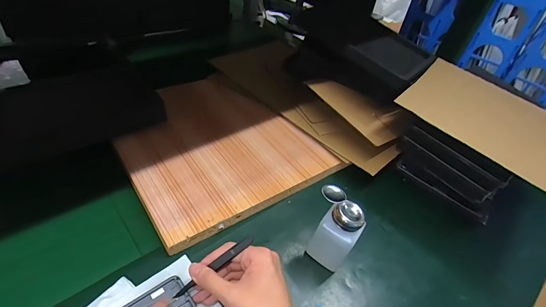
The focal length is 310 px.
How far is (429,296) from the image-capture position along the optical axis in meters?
0.443

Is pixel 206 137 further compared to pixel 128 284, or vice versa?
pixel 206 137

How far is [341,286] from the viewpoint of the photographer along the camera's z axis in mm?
427

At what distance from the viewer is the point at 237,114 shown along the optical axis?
24.92 inches

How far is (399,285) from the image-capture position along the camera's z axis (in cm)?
44.7

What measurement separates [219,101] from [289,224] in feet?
1.024

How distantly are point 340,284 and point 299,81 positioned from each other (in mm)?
430

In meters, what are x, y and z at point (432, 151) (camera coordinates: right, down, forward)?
(0.279, -0.003, 0.533)

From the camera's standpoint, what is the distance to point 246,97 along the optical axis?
2.282 feet

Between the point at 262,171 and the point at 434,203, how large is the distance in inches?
12.67

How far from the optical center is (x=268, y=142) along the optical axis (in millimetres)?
585

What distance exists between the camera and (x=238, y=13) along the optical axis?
1.149 m

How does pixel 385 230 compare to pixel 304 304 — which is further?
pixel 385 230

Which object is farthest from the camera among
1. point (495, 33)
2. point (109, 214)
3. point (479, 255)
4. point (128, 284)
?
point (495, 33)

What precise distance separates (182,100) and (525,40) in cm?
75.3

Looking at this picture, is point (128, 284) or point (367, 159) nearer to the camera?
point (128, 284)

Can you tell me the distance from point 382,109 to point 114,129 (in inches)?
19.85

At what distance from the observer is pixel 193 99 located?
0.638 meters

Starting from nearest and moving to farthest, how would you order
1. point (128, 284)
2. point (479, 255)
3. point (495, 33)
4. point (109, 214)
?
1. point (128, 284)
2. point (109, 214)
3. point (479, 255)
4. point (495, 33)

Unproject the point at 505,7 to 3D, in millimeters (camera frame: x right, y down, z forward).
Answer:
(505, -317, 662)

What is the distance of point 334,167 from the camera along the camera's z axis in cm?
56.3

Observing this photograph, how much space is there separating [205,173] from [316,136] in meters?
0.229

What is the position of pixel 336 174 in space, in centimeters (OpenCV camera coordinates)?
(12.0, 4.0, 57.7)
